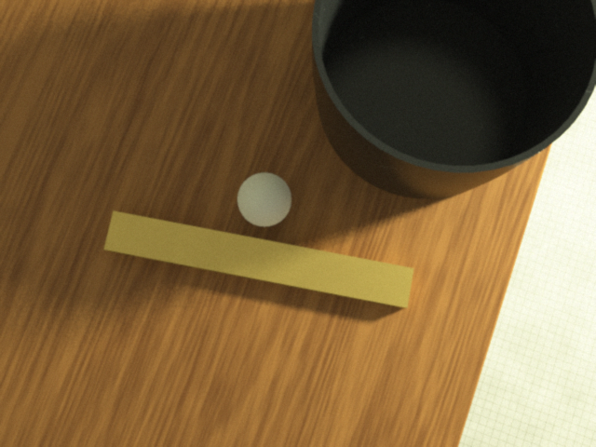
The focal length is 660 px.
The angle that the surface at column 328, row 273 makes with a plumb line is 90 degrees.
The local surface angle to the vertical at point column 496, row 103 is 90 degrees.
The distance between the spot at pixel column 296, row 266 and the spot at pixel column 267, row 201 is 0.055 meters.
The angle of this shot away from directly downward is 9 degrees.
